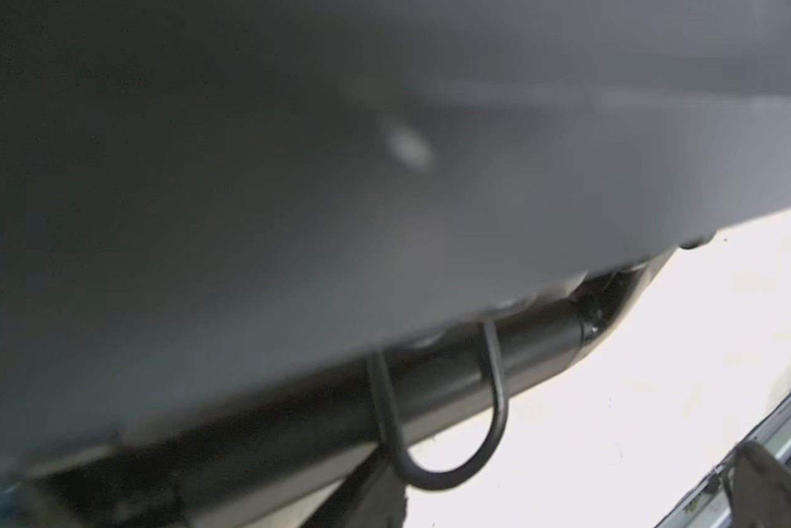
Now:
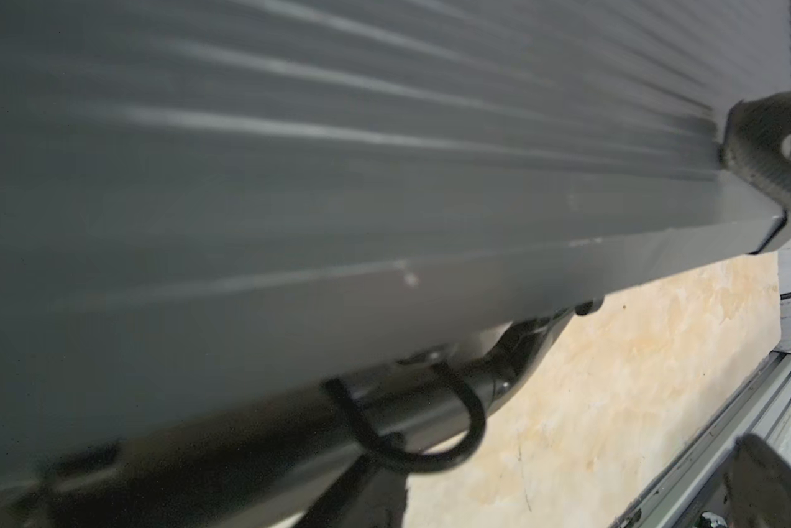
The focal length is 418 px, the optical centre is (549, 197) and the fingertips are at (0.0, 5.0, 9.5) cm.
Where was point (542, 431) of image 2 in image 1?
[636, 374]
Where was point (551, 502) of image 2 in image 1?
[641, 448]
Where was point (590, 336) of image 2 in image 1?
[694, 271]
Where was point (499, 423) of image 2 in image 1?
[588, 367]
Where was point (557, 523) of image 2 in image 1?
[649, 468]
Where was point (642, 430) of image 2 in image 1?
[747, 371]
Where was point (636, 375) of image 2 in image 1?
[743, 312]
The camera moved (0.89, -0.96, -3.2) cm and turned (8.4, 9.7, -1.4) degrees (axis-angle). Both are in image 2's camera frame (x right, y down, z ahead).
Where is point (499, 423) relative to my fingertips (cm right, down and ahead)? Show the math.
Match in image 1: (588, 367)
Lens distortion: small, but non-square pixels can throw off triangulation
Depth ≈ 17.4 cm
Right of the camera ≈ -2.1 cm
Down from the camera ≈ 8.8 cm
Offset = (right, down, depth) − fingertips = (-2.1, 8.8, 17.4) − (0.0, 5.0, 9.5) = (-2.1, 3.8, 7.9) cm
Is that point where the fingertips would close? no
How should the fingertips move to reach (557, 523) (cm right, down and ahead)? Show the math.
Match in image 1: (649, 468)
Lens distortion: small, but non-square pixels can throw off triangulation
Depth ≈ 20.0 cm
Right of the camera ≈ 0.3 cm
Down from the camera ≈ 14.6 cm
Offset = (right, down, depth) − fingertips = (0.3, 14.6, 20.0) − (0.0, 5.0, 9.5) = (0.3, 9.6, 10.5) cm
Is that point where the fingertips would close? no
